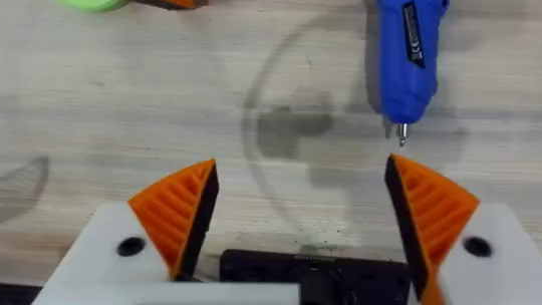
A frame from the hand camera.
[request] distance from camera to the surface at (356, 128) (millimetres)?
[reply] 346 millimeters
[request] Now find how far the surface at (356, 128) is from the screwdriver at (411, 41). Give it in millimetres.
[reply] 97 millimeters
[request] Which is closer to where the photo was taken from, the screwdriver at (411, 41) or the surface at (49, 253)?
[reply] the screwdriver at (411, 41)
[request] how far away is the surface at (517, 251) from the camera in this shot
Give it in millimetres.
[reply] 99 millimeters
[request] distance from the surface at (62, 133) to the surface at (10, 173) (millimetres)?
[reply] 78 millimeters
